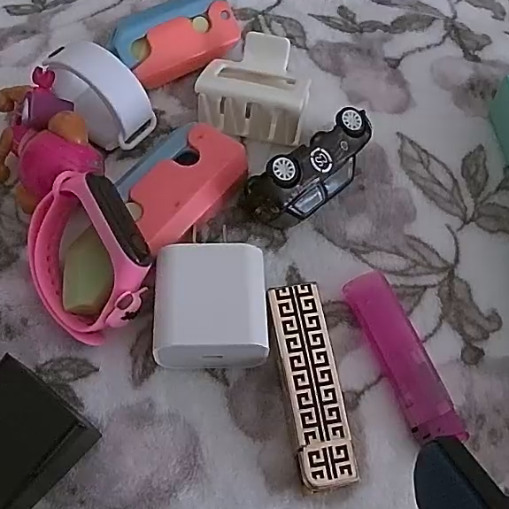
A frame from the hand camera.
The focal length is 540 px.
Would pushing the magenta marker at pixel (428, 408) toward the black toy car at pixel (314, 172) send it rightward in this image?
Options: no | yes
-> no
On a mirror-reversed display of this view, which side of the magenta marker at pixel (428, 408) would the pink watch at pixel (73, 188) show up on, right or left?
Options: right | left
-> right
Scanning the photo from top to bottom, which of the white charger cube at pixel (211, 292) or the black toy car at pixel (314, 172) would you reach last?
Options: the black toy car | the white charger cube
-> the white charger cube
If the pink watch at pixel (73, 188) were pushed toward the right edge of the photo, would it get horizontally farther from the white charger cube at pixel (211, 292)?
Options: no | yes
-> no
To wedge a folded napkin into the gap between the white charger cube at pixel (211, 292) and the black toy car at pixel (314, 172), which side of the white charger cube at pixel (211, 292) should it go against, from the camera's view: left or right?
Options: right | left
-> right
